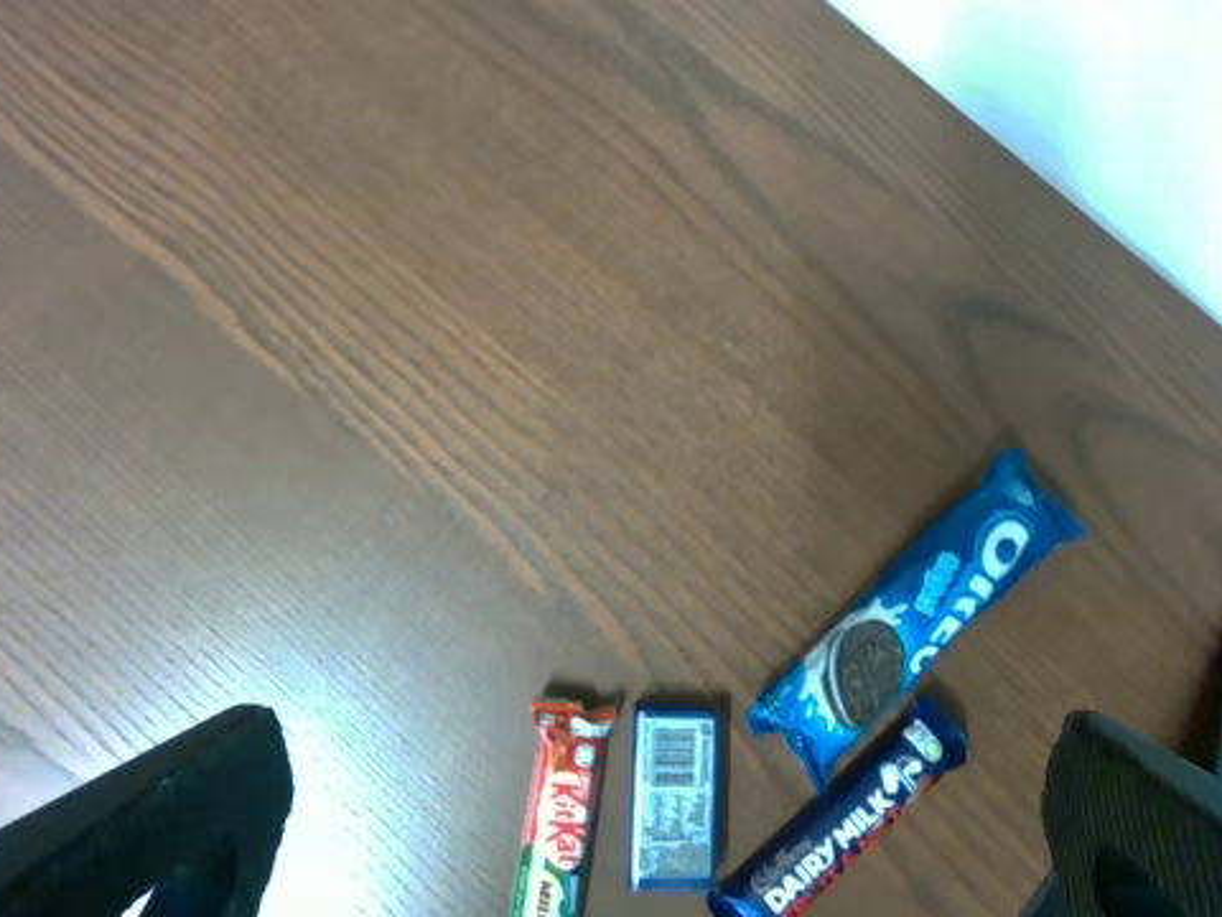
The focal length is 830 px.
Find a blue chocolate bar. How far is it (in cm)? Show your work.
Location: (899, 755)
Endpoints: (815, 797), (863, 849)
Size in the image = sqrt((863 - 815)^2 + (849 - 797)^2) = 71 px
Actual size ≈ 3.1 cm
Depth = focal length * actual size / size in the image = 830 * 3.1 / 71 = 36.2 cm
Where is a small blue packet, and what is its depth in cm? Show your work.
Location: (968, 559)
Endpoints: (789, 742), (1042, 494)
Size in the image = sqrt((1042 - 789)^2 + (742 - 494)^2) = 354 px
Actual size ≈ 16.8 cm
Depth = focal length * actual size / size in the image = 830 * 16.8 / 354 = 39.4 cm
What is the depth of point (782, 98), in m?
0.457
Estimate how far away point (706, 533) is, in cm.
41.2
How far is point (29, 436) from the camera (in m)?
0.382
